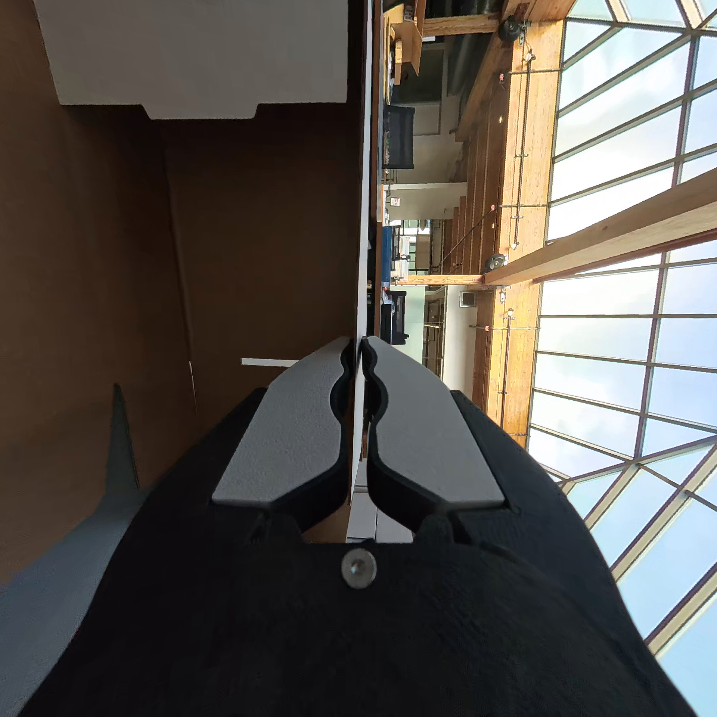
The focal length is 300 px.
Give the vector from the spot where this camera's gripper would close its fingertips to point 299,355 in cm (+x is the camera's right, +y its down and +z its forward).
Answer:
(-3.3, 0.6, 2.4)

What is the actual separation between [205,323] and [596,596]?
0.182m

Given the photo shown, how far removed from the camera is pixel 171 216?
15.6 centimetres

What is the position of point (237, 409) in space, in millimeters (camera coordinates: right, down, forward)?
(-35, 15, 87)

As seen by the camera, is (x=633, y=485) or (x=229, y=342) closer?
(x=229, y=342)

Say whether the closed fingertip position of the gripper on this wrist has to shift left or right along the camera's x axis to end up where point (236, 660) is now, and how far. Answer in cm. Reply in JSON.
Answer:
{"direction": "left", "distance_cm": 1.7}

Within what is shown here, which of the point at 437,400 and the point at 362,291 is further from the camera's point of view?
the point at 362,291

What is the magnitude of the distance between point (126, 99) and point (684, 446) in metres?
6.715

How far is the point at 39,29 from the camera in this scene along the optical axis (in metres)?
0.096

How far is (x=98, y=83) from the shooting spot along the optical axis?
0.100 m

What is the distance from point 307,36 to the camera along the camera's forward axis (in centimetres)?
9.4

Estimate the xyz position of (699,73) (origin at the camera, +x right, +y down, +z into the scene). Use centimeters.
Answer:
(477.9, -400.4, 421.9)

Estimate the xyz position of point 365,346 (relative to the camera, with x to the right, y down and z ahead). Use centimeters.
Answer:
(0.3, -0.5, 12.0)

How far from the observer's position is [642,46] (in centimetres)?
475.9

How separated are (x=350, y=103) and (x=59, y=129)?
110 mm

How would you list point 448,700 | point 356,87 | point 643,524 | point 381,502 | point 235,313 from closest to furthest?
point 448,700
point 381,502
point 356,87
point 235,313
point 643,524

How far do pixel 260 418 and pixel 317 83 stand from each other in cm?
10.8

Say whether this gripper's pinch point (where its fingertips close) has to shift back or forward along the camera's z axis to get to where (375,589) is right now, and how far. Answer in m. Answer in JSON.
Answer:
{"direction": "back", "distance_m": 0.097}

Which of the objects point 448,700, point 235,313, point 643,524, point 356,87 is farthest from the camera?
point 643,524

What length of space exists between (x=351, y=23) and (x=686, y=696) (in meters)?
6.153

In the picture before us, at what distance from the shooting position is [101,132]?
4.64 inches

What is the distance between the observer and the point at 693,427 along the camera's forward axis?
14.449 feet

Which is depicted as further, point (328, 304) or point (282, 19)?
point (328, 304)

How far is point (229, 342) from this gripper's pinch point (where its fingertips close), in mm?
77

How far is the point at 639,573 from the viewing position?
4.291 metres

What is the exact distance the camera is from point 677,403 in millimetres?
4571

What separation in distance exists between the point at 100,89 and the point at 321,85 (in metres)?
0.075
